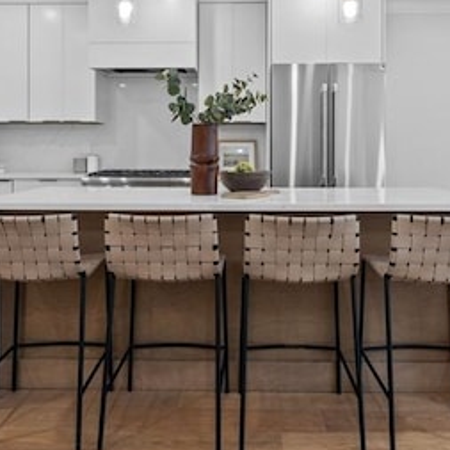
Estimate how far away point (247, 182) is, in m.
2.863
